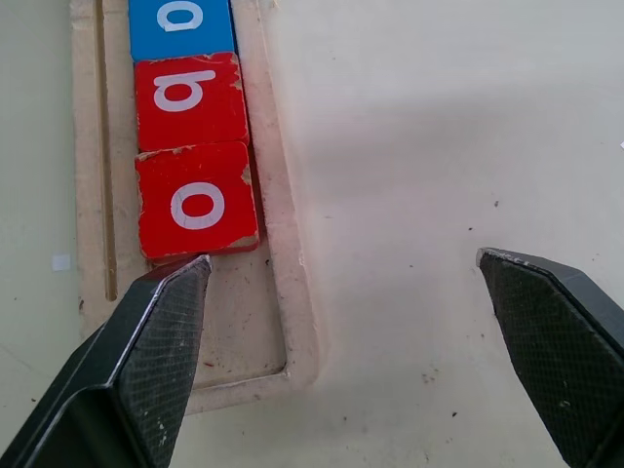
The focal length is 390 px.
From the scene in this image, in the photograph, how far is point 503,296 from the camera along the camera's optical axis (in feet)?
0.287

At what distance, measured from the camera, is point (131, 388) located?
57 mm

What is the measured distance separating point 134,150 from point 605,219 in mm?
145

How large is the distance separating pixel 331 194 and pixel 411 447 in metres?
0.072

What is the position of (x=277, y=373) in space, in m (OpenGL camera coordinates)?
(-0.008, -0.036, -0.099)

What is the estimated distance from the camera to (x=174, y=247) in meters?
0.100

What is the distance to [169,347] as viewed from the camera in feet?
0.231

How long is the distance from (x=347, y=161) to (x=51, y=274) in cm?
9.1

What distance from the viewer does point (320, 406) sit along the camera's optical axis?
9.9 centimetres

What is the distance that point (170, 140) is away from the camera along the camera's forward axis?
107 millimetres

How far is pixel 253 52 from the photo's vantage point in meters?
0.123

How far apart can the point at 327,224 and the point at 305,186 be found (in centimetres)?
1.4

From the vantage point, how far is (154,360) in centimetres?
6.5

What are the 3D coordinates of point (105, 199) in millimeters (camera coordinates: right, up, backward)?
(-57, 10, -107)

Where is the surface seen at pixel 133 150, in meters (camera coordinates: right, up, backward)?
(-0.051, 0.024, -0.111)

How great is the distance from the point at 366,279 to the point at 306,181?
0.034m

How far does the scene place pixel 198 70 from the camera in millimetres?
114
